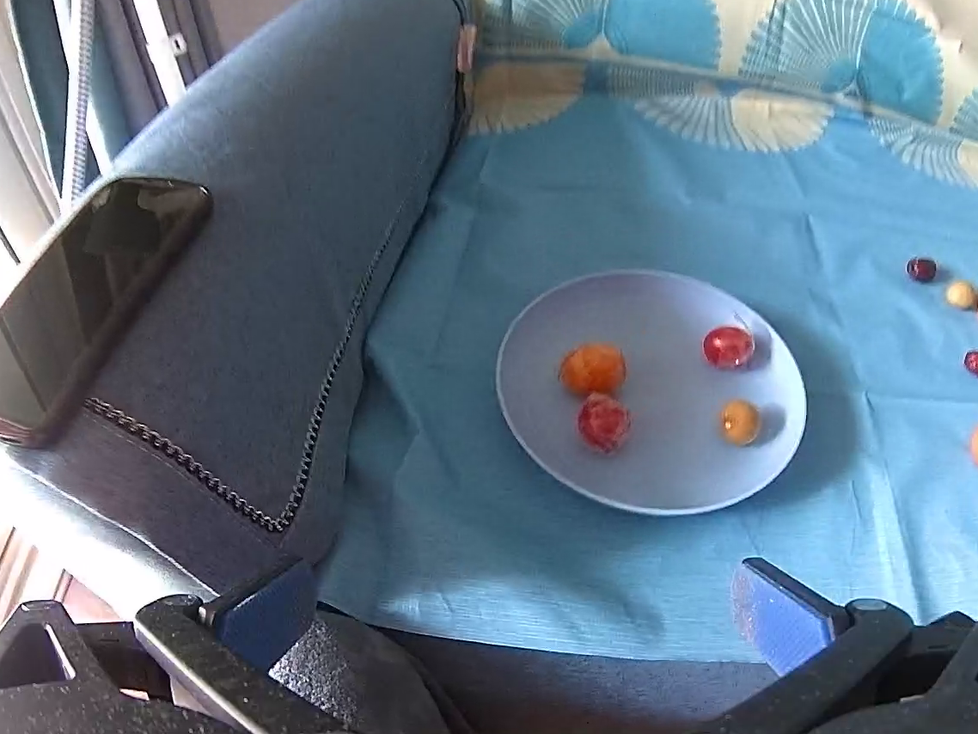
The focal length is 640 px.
Question: Give me the range from the camera to the blue sofa armrest.
Answer: 34.4 centimetres.

Question: How wide does the pale blue plate measure?
Answer: 19.7 centimetres.

Question: What's the z-distance of the patterned backrest cover from the camera?
Answer: 57.0 centimetres.

Question: Tell me how far into the scene the black phone sits, measured from the camera.
Answer: 23.8 centimetres.

Question: Depth estimate for the pale blue plate, please.
Answer: 37.0 centimetres.

